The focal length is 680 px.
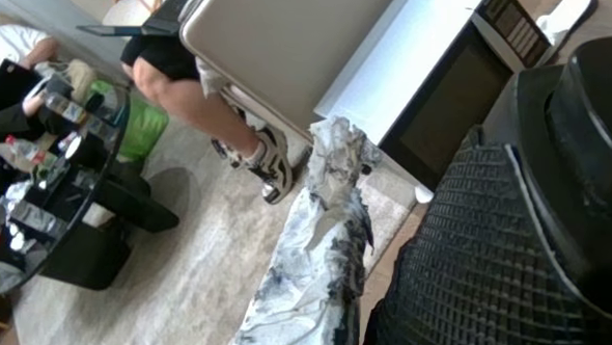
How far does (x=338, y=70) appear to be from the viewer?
74.93 inches

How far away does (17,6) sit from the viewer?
4417 millimetres

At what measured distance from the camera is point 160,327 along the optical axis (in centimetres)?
257.6

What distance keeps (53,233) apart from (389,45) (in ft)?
5.685

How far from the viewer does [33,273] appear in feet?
9.287

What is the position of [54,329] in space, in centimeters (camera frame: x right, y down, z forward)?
(-124.6, 79.4, 342.6)

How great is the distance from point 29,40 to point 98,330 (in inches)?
73.66

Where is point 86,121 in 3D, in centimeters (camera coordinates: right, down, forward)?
(-99.0, -22.4, 320.3)

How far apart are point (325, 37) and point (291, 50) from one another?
0.332 ft

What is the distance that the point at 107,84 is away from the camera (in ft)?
11.944

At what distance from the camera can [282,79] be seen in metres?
1.847

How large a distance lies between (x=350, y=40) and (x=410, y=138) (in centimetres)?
41.2

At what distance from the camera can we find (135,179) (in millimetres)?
3145

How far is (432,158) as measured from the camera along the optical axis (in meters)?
1.654

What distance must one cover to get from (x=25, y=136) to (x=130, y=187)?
0.901m

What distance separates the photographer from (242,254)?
2406mm

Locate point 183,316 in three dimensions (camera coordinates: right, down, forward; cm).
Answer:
(-44.6, 53.6, 249.6)
